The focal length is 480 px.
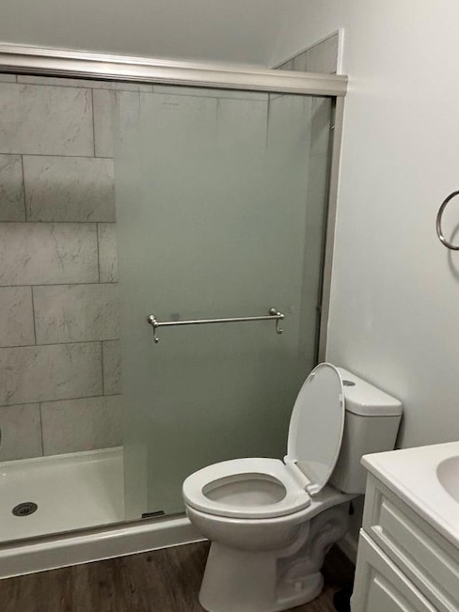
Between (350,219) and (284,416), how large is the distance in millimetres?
933

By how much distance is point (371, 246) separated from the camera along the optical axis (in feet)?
5.95

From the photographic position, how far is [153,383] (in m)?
1.97

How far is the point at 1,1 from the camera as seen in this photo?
195 centimetres

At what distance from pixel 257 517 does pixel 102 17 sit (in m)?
2.14

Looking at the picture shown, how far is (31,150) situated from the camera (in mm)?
2346

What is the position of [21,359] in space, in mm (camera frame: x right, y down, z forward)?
(-1118, 289, 2499)

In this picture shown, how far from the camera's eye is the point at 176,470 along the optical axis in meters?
2.10

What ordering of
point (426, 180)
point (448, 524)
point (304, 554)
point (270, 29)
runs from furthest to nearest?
1. point (270, 29)
2. point (304, 554)
3. point (426, 180)
4. point (448, 524)

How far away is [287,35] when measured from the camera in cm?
233

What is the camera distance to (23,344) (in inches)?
98.1

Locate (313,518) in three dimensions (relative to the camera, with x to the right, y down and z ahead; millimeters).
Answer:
(311, 789, 1765)

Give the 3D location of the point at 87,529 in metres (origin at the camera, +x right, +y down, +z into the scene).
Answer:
(-0.60, 0.94, 1.96)

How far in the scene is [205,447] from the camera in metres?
2.13

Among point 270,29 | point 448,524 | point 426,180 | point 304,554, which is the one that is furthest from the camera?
point 270,29

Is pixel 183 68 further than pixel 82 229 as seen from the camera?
No

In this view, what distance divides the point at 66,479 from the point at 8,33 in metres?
2.16

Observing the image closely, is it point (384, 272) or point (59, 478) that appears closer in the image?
point (384, 272)

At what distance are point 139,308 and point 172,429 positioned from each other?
0.56 m

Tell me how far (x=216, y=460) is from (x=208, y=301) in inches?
29.3

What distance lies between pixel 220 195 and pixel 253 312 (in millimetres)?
517

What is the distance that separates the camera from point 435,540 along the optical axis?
39.4 inches
